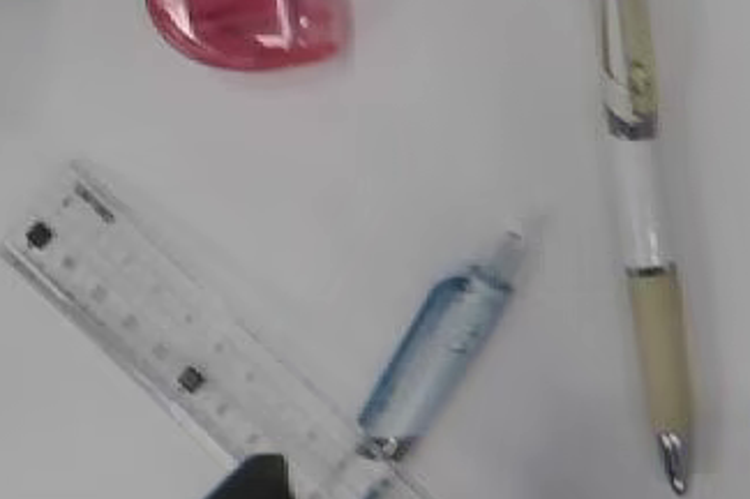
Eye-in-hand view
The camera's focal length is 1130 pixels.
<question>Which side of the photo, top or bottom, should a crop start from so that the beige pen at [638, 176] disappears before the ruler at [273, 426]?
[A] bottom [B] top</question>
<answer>B</answer>
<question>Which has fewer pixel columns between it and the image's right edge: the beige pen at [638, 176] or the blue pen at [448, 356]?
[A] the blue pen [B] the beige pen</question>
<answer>B</answer>
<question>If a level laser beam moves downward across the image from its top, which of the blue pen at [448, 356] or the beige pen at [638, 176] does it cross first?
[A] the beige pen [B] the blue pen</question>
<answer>A</answer>
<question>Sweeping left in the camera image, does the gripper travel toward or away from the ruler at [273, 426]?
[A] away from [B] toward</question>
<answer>B</answer>
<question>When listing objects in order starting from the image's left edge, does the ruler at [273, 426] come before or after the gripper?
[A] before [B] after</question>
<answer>A</answer>
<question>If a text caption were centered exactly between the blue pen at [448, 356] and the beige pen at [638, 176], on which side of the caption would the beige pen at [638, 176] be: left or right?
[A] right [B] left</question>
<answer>A</answer>
